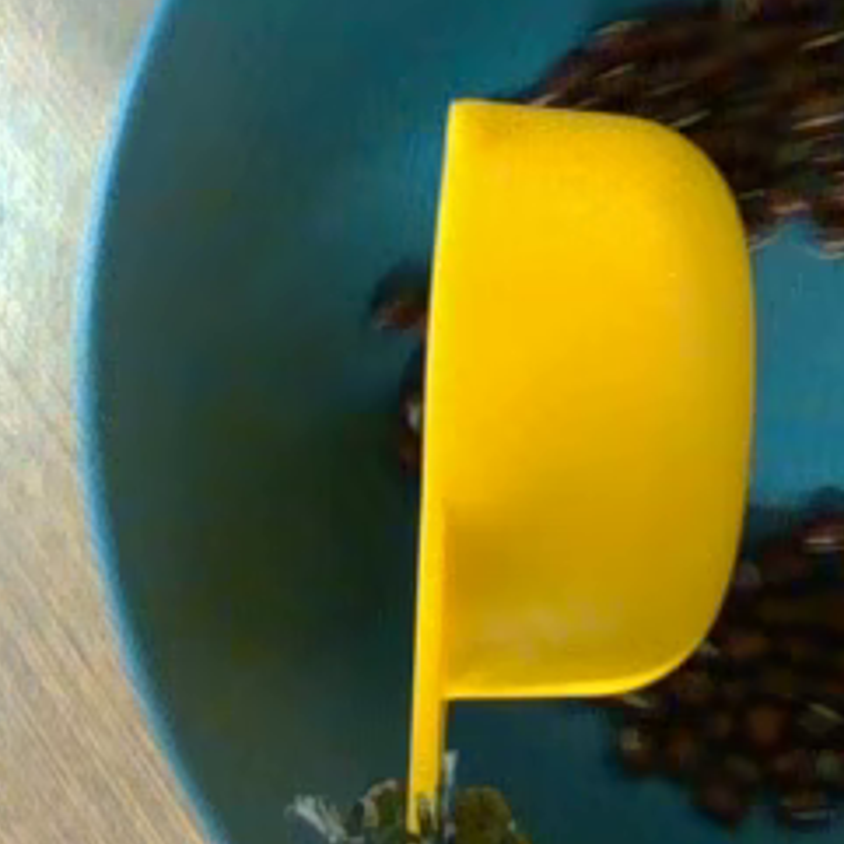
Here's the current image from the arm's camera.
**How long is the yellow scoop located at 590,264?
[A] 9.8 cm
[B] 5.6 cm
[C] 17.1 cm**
[B]

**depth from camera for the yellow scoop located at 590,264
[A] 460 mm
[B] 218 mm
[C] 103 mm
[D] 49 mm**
[C]

